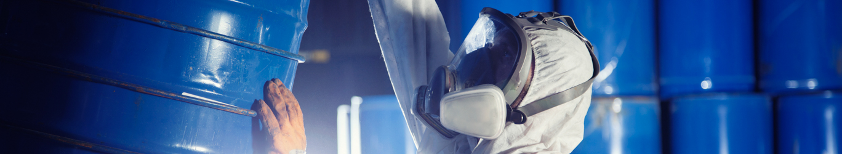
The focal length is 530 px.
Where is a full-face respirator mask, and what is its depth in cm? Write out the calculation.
Pixel: (493, 76)
Edge pixels: (426, 124), (572, 21)
Apparent span = √((572 - 426)² + (124 - 21)²) = 179 px
True span ≈ 26.0 cm
Distance from the camera = focal length · true span / apparent span = 530 · 26.0 / 179 = 77.0 cm
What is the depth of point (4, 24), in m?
0.58
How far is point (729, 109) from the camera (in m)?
1.07
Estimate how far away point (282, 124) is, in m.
0.71
